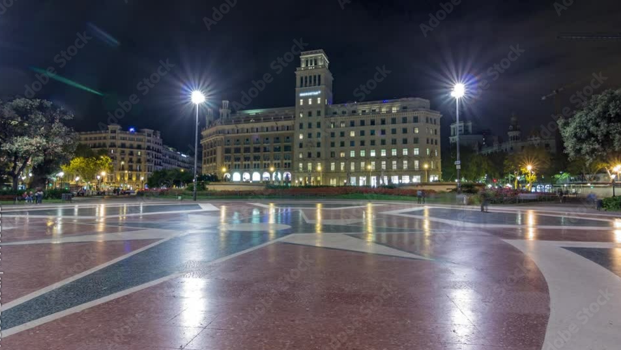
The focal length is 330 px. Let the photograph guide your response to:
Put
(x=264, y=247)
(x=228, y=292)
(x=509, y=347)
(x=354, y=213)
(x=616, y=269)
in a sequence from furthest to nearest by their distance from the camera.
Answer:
(x=354, y=213) > (x=264, y=247) > (x=616, y=269) > (x=228, y=292) > (x=509, y=347)

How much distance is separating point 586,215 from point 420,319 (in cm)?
2556

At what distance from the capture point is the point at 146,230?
578 inches

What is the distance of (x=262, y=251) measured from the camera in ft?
32.7

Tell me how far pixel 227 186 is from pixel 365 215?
46.7m

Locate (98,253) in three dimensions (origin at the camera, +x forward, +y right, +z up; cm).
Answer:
(955, -608, -227)

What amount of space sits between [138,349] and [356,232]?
36.3 feet

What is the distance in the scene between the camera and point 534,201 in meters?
36.5

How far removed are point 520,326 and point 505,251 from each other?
6085 mm

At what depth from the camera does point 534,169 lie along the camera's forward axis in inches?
2822

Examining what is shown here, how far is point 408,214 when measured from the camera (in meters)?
23.5

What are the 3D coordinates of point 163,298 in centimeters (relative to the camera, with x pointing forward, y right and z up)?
(570, -252, -210)

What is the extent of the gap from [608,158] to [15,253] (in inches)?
1457

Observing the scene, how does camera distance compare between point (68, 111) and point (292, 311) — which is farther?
point (68, 111)

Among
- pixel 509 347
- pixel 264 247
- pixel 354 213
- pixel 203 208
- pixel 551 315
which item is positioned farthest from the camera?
pixel 203 208

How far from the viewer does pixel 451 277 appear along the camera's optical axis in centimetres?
709

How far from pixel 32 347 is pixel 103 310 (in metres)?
1.22

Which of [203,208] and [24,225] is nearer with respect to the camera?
[24,225]

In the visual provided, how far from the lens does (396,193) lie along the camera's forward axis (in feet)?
144

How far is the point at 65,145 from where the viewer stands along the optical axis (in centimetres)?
4512

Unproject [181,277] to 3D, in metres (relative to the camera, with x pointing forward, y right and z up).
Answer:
(7.05, -2.73, -2.16)

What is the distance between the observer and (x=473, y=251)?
33.0 feet

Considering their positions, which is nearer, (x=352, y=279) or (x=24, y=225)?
(x=352, y=279)
